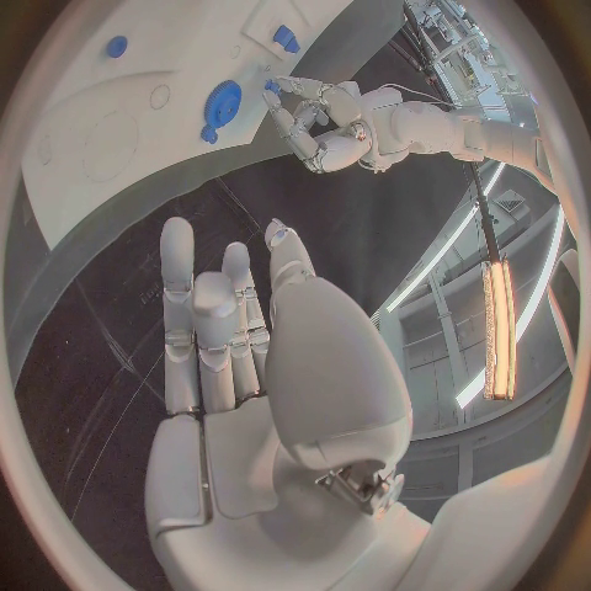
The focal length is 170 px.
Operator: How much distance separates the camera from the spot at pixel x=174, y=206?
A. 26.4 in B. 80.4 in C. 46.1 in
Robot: A.
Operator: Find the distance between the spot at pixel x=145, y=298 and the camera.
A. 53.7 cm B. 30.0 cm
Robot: A.
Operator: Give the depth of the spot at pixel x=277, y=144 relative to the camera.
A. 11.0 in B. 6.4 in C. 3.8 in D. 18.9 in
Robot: D.
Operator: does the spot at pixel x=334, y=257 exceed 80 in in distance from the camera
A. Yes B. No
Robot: B.
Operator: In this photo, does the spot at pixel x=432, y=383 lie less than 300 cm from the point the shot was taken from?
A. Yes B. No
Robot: A.
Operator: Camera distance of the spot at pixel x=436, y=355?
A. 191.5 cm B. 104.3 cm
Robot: A.
